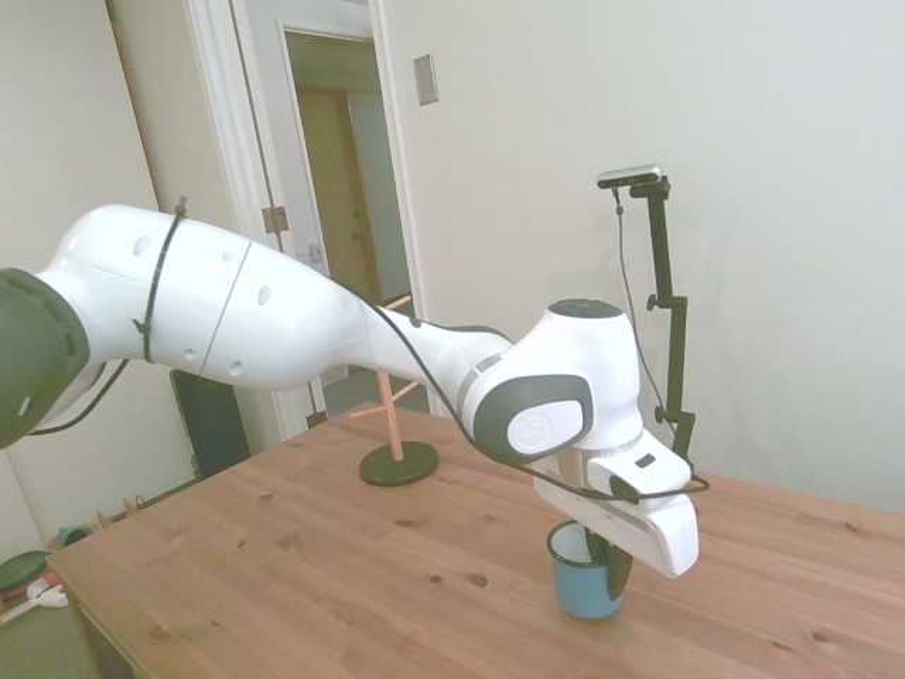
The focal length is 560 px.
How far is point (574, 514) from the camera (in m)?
0.612
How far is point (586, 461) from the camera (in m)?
0.527
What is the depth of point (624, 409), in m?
0.512
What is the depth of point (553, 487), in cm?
63.1
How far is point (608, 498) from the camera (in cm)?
55.7
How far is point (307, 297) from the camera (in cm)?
40.5
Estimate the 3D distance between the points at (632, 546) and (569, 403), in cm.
18.1
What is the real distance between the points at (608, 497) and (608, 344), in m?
0.165
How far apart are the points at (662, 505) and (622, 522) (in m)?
0.059
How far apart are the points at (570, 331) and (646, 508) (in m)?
0.169
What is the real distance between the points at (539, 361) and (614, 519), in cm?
19.6
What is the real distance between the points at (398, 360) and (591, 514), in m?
0.259
